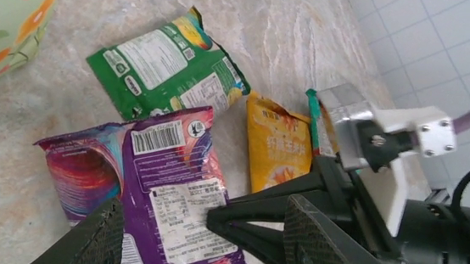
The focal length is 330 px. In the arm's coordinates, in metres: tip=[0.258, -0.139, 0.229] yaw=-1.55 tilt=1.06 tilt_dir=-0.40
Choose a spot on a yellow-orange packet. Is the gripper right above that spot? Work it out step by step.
Yellow-orange packet: at (279, 136)
Going straight down, the gripper lands at: (38, 241)
Gap right in the image ≈ 0.263 m
Gap up in the image ≈ 0.130 m
Image right, in the arm's axes = (cos(yaw), sin(yaw)) = (cos(-1.55), sin(-1.55)) = (0.021, -1.000)
Image up, in the arm's axes = (-sin(yaw), cos(yaw)) = (1.000, 0.021)
Move = gap right × image right + gap up × image up = 0.263 × (0.021, -1.000) + 0.130 × (1.000, 0.021) = (0.136, -0.260) m
Target = tip + move = (0.258, -0.139) + (0.136, -0.260) = (0.394, -0.399) m
Distance to move = √(0.136² + (-0.260)²) = 0.293 m
Lined up (within 0.02 m)? 0.293 ≥ 0.02, so no
